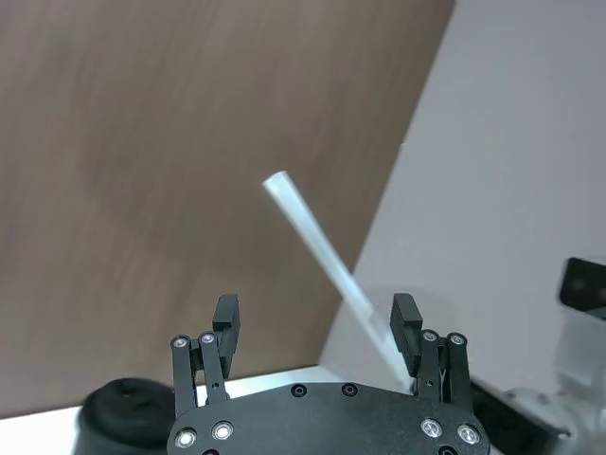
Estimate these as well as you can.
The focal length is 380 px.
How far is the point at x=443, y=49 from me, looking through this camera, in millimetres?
Looks like 814 millimetres.
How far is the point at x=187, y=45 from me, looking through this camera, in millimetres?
Looks like 398 millimetres.
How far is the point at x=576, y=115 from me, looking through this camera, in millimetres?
Looks like 628 millimetres.
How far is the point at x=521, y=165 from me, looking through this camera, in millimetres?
Looks like 679 millimetres.
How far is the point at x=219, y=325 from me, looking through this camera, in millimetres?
Looks like 146 millimetres.
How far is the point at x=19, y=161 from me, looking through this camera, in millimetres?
Looks like 317 millimetres.
